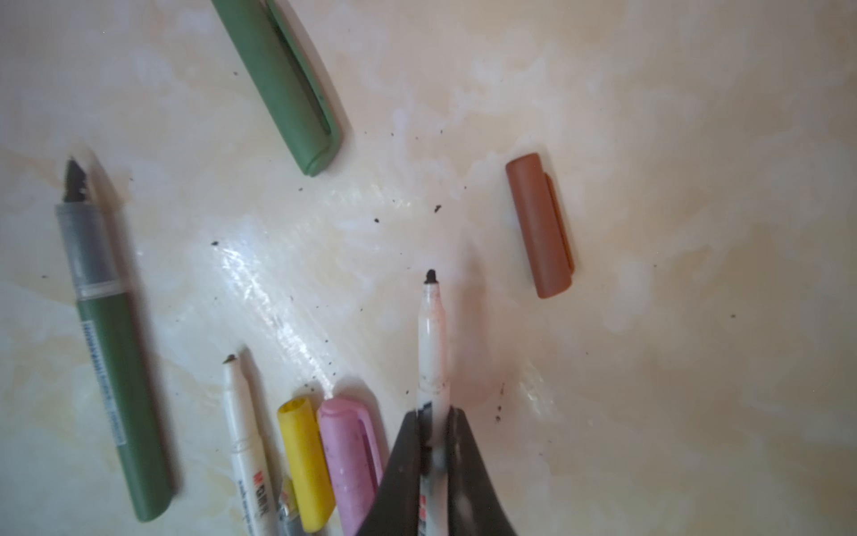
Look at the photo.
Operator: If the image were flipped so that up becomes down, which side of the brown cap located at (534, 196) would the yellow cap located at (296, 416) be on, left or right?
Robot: left
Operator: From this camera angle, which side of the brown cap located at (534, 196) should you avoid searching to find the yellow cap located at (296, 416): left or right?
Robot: right
